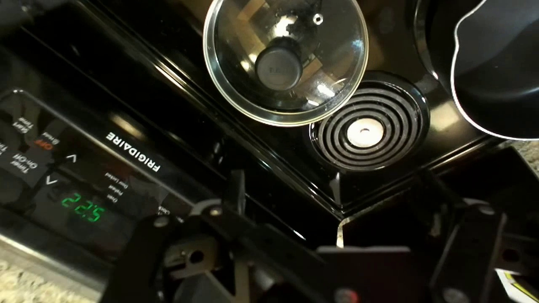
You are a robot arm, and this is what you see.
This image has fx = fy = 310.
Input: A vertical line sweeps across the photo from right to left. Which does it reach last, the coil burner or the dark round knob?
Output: the dark round knob
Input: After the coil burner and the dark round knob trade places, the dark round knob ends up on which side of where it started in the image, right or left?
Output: right
